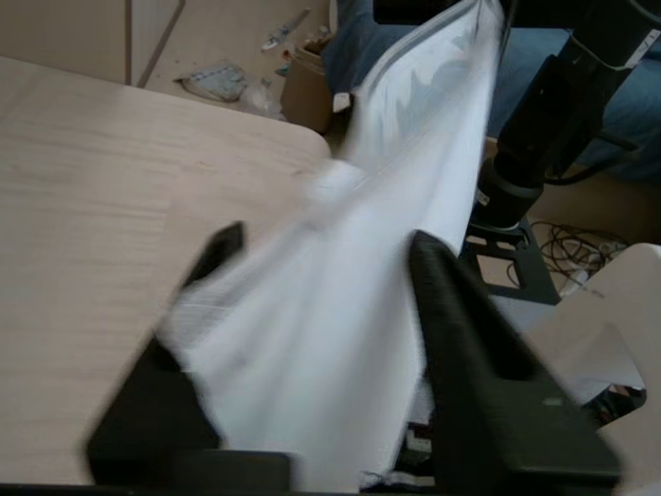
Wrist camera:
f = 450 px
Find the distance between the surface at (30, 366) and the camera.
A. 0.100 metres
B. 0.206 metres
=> B. 0.206 metres
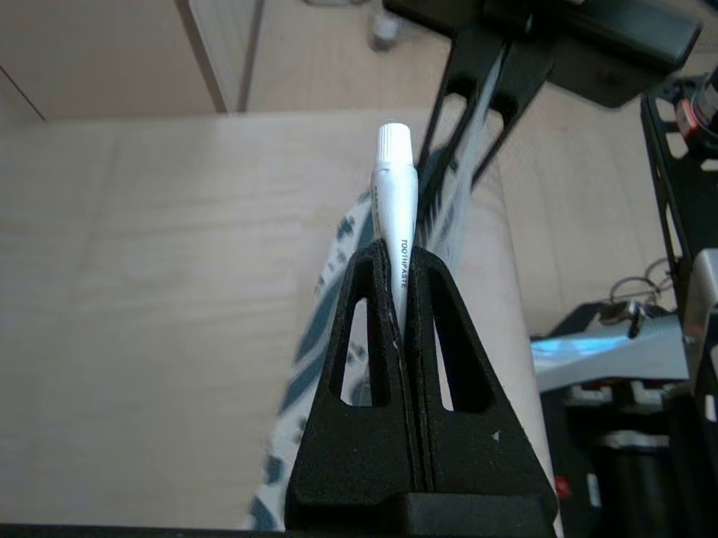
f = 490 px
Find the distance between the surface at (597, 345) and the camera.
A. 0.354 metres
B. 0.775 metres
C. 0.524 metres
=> B. 0.775 metres
